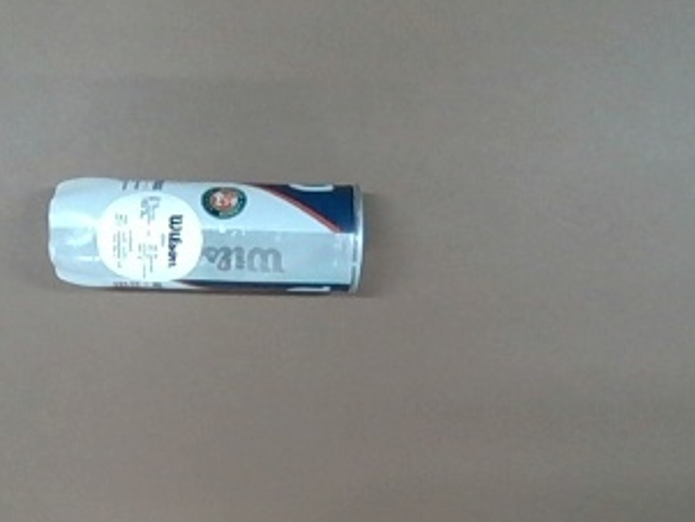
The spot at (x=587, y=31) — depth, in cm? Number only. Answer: 69.1
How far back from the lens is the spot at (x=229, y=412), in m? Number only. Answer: 0.665
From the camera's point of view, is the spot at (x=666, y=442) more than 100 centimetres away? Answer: Nope
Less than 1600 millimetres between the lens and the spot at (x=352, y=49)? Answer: Yep
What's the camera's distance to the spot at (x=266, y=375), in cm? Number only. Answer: 66.8
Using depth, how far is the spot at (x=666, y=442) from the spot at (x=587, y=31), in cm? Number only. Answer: 31.4
